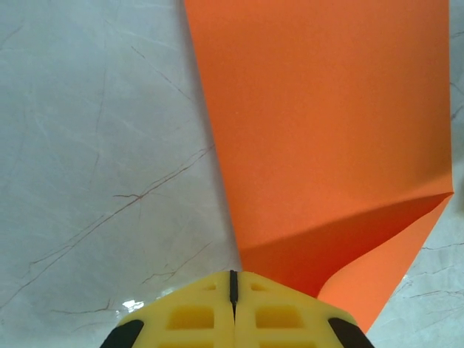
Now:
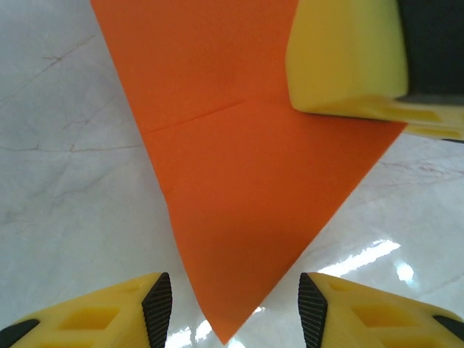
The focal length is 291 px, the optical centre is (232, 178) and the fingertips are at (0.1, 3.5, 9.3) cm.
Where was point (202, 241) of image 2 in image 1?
out of view
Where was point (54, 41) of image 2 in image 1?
[133, 173]
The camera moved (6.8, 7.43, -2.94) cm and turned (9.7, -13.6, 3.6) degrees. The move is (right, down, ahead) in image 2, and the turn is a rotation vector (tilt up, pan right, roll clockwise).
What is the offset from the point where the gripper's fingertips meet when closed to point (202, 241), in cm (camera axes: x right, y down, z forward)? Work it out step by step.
Match in image 1: out of view, so can't triangulate
Estimated depth ≈ 11.9 cm
Right of the camera = (x − centre x) × depth ÷ focal length = (202 − 232) × 11.9 ÷ 291 = -1.2 cm
Down from the camera = (y − centre y) × depth ÷ focal length = (241 − 178) × 11.9 ÷ 291 = 2.6 cm
From the fingertips = (right, down, depth) − fingertips = (-1.2, 2.6, 11.9) − (0.1, 3.5, 9.3) = (-1.3, -0.9, 2.6) cm
Between the fingers? no
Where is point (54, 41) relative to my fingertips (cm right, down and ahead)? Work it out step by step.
Match in image 1: (133, 173)
Lens distortion: small
Corrected for the turn = (133, 173) rotated by (-9.7, 13.6, -3.6) degrees = (206, 226)
Disparity in y = 226 − 41 = 185 px
Pixels from centre = 226 − 178 = 48 px
Depth = (focal length × move down − pixels from centre × move ahead) ÷ disparity = (291 × 7.43 − 48 × (-2.94)) ÷ 185 = (2162.13 − (-141.12)) ÷ 185 = 2303.25 ÷ 185 = 12.4 cm
Right of the camera = (x − centre x) × depth ÷ focal length = (54 − 232) × 12.4 ÷ 291 = -7.6 cm
Down from the camera = (y − centre y) × depth ÷ focal length = (41 − 178) × 12.4 ÷ 291 = -5.8 cm
From the fingertips = (right, down, depth) − fingertips = (-7.6, -5.8, 12.4) − (0.1, 3.5, 9.3) = (-7.7, -9.3, 3.1) cm
Between the fingers? no
